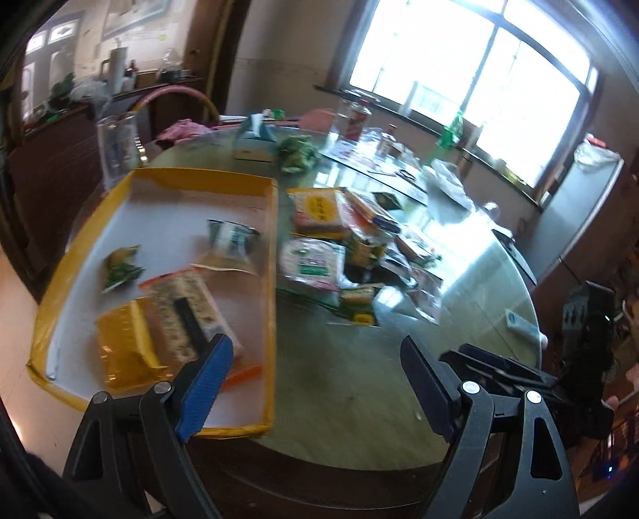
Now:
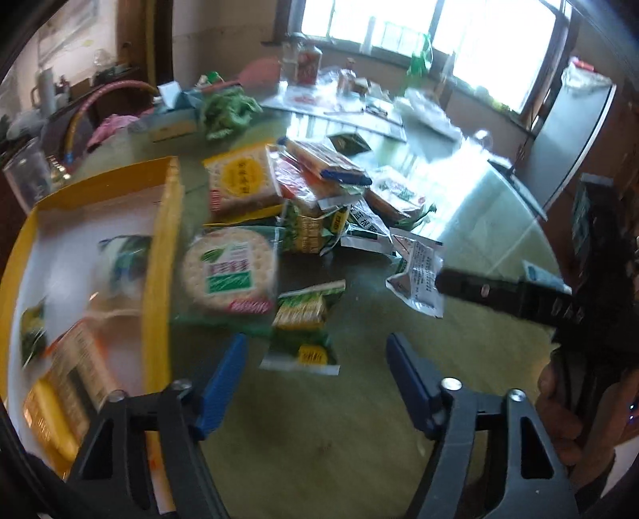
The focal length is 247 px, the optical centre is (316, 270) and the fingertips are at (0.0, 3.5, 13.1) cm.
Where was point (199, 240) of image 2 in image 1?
[291, 241]
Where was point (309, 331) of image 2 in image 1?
[364, 303]
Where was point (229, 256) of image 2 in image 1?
[313, 255]
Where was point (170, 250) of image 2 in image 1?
[274, 242]
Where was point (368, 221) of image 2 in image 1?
[396, 256]
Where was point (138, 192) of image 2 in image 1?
[235, 195]
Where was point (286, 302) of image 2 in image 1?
[346, 289]
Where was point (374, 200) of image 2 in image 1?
[400, 244]
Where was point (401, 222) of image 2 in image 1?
[417, 260]
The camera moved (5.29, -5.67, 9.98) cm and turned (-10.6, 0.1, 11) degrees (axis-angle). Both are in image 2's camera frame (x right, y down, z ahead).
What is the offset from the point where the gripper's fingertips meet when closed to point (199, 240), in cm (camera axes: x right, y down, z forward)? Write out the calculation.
Same point in image 1: (291, 241)
Lens distortion: too large to triangulate
Depth by eye ≈ 18.4 cm
Right of the camera ≈ -9.5 cm
Down from the camera ≈ -2.4 cm
From the fingertips = (right, down, depth) − fingertips = (-9.5, -2.4, 18.4) − (0.0, 3.5, 13.1) = (-9.5, -5.9, 5.3) cm
If I closed now, would that point be between the fingertips? no
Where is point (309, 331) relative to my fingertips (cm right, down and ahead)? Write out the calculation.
Same point in image 1: (364, 303)
Lens distortion: small
Without the rotation = (364, 303) rotated by (10.6, -0.1, -11) degrees = (364, 248)
Shift in y = 248 − 331 = -83 px
Pixels from centre = 248 − 270 = -22 px
Depth = (focal length × move down − pixels from centre × move ahead) / shift = (247 × (-5.67) − (-22) × 9.98) / (-83) = (-1400.49 − (-219.56)) / (-83) = -1180.93 / (-83) = 14.2 cm
Right of the camera = (x − centre x) × depth / focal length = (309 − 316) × 14.2 / 247 = -0.4 cm
Down from the camera = (y − centre y) × depth / focal length = (331 − 270) × 14.2 / 247 = 3.5 cm
From the fingertips = (right, down, depth) − fingertips = (-0.4, 3.5, 14.2) − (0.0, 3.5, 13.1) = (-0.4, 0.0, 1.1) cm
If I closed now, would that point be between the fingertips? maybe
